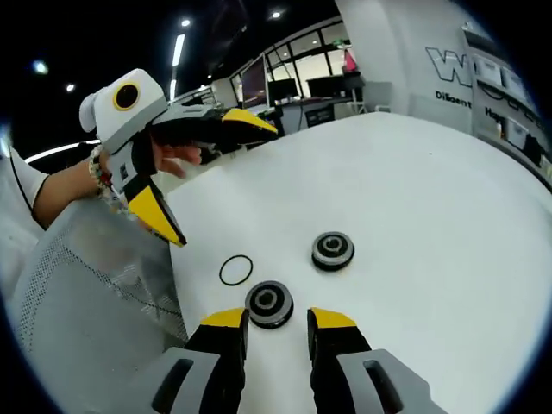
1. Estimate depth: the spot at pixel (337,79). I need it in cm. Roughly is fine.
216 cm from the camera.
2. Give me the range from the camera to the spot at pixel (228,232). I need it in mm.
Around 263 mm.
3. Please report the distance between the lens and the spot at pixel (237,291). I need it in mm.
181 mm, roughly.
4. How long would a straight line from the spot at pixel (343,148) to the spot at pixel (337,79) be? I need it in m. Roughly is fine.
Straight line: 2.78 m.
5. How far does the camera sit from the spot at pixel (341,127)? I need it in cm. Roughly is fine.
Estimated at 60 cm.
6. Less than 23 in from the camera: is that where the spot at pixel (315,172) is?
Yes.
